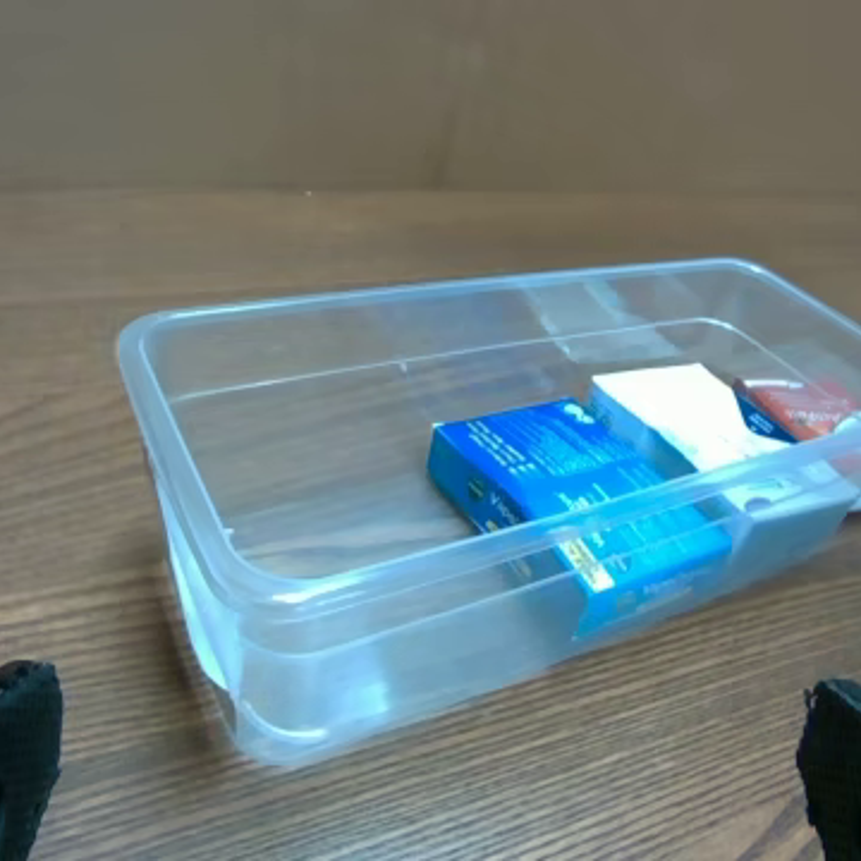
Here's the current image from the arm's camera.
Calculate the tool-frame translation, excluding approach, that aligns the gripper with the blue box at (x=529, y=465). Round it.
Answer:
4cm to the right, then 9cm down
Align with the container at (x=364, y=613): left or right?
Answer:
left
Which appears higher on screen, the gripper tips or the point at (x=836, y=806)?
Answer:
the gripper tips
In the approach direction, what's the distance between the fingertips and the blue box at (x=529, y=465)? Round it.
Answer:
22cm
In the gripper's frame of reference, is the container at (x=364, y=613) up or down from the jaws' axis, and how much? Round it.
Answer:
6cm down
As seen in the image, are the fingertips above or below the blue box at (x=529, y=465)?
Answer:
below
